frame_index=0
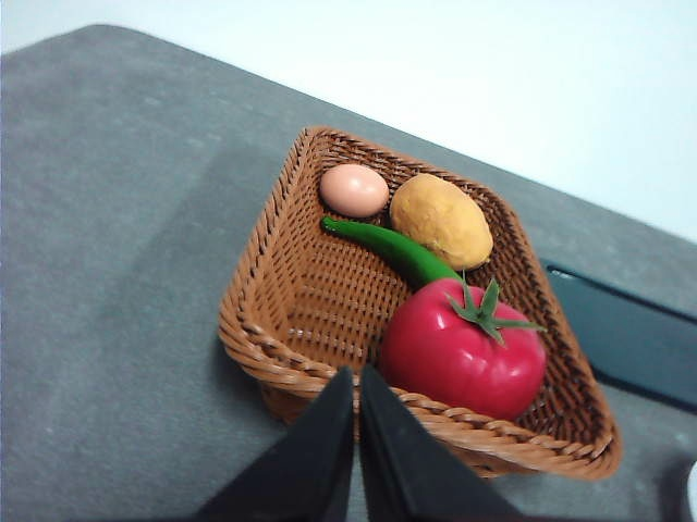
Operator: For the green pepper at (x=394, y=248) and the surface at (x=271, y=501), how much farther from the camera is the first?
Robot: 29.5 centimetres
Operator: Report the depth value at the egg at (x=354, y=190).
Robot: 39.4 centimetres
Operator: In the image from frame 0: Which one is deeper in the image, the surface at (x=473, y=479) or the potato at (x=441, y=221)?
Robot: the potato at (x=441, y=221)
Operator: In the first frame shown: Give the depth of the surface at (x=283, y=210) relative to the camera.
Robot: 28.7 centimetres
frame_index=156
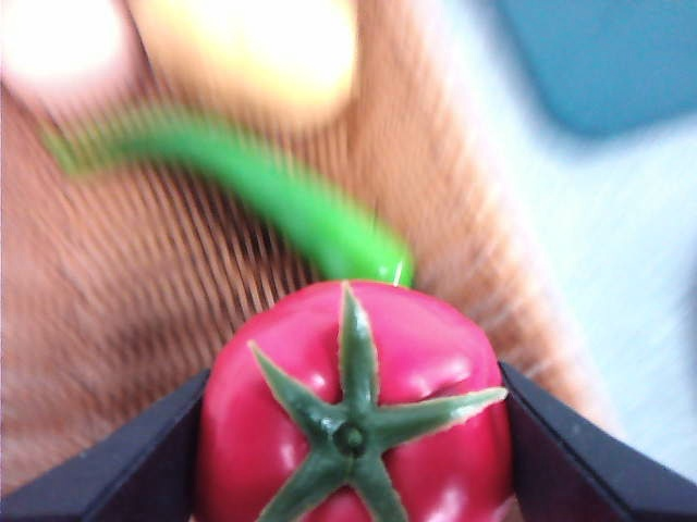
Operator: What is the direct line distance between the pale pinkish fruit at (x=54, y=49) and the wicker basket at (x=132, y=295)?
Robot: 10.7 centimetres
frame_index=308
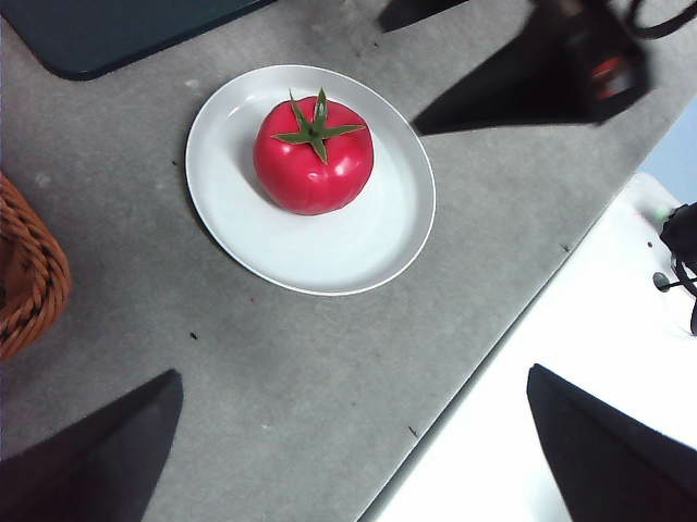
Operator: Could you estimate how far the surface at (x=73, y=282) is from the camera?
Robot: 29.7 centimetres
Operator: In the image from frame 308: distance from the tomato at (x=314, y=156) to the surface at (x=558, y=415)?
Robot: 23.5 centimetres
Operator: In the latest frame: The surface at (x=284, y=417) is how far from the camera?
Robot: 31.2 centimetres
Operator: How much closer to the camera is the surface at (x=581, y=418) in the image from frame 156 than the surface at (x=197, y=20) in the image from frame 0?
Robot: 53.8 centimetres
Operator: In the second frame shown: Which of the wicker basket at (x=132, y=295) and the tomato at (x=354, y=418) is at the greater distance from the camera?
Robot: the wicker basket
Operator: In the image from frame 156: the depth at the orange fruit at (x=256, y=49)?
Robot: 19.2 centimetres
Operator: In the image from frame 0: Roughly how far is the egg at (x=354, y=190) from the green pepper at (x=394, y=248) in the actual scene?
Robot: 6.3 centimetres
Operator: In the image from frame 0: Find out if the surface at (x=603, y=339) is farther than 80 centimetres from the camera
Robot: no
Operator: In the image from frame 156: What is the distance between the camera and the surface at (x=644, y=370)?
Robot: 22.4 centimetres
